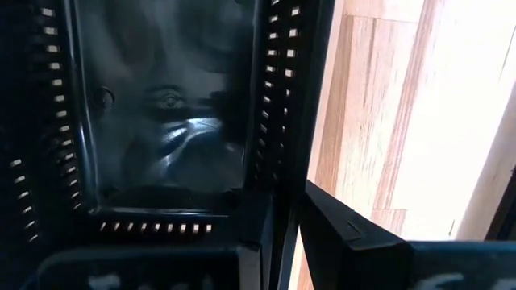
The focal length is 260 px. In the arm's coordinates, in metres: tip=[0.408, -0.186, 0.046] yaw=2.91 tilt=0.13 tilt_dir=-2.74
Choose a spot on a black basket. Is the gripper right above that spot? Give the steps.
Black basket: pixel (56, 218)
Spot straight below the gripper: (287, 190)
Offset right in the picture: about -0.114 m
Offset up in the picture: about -0.026 m
Picture right, in the arm's axes = (cos(yaw), sin(yaw)) = (cos(2.91), sin(2.91)) = (-0.973, 0.230)
Picture up, in the arm's axes = (-sin(yaw), cos(yaw)) = (-0.230, -0.973)
Move = offset right * picture right + offset up * picture up = -0.114 * (-0.973, 0.230) + (-0.026) * (-0.230, -0.973) = (0.117, -0.001) m
New position = tip + move = (0.408, -0.186) + (0.117, -0.001) = (0.525, -0.187) m
Distance to move = sqrt(0.117^2 + (-0.001)^2) = 0.117 m
Lined up (within 0.02 m)? 0.117 >= 0.02, so no
